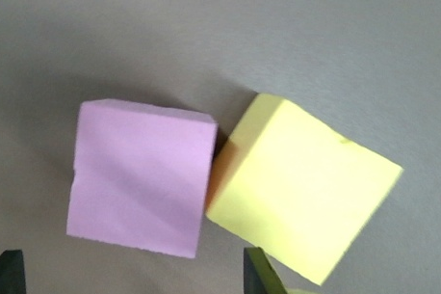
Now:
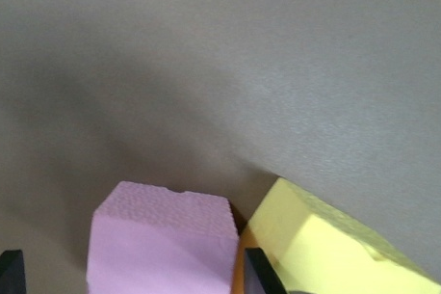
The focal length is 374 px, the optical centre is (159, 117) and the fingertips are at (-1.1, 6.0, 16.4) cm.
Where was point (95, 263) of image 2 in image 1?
[82, 145]
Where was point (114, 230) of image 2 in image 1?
[100, 117]
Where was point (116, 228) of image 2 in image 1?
[102, 115]
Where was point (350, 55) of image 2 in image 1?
out of view
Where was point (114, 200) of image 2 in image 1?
[100, 101]
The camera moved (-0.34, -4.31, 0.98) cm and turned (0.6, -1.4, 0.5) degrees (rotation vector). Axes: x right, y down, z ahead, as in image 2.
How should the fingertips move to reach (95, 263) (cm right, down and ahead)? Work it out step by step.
Match in image 1: (82, 145)
Lens distortion: small
Without the rotation = (82, 145) rotated by (-0.6, 1.4, -0.5) degrees = (92, 149)
Disparity in y = 149 - 263 = -114 px
Pixels from centre = 149 - 117 = 32 px
Depth = (focal length * move down - pixels from centre * move ahead) / disparity = (374 * (-4.31) - 32 * 0.98) / (-114) = (-1611.94 - 31.36) / (-114) = -1643.3 / (-114) = 14.4 cm
Right of the camera = (x - centre x) * depth / focal length = (95 - 159) * 14.4 / 374 = -2.5 cm
Down from the camera = (y - centre y) * depth / focal length = (263 - 117) * 14.4 / 374 = 5.6 cm
Offset = (right, down, depth) - fingertips = (-2.5, 5.6, 14.4) - (-1.1, 6.0, 16.4) = (-1.4, -0.4, -2.0) cm
Between the fingers? yes
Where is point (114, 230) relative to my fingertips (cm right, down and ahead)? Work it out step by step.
Match in image 1: (100, 117)
Lens distortion: small
Without the rotation = (100, 117) rotated by (-0.6, 1.4, -0.5) degrees = (109, 121)
Disparity in y = 121 - 230 = -109 px
Pixels from centre = 121 - 117 = 4 px
Depth = (focal length * move down - pixels from centre * move ahead) / disparity = (374 * (-4.31) - 4 * 0.98) / (-109) = (-1611.94 - 3.92) / (-109) = -1615.86 / (-109) = 14.8 cm
Right of the camera = (x - centre x) * depth / focal length = (114 - 159) * 14.8 / 374 = -1.8 cm
Down from the camera = (y - centre y) * depth / focal length = (230 - 117) * 14.8 / 374 = 4.5 cm
Offset = (right, down, depth) - fingertips = (-1.8, 4.5, 14.8) - (-1.1, 6.0, 16.4) = (-0.7, -1.5, -1.6) cm
Between the fingers? maybe
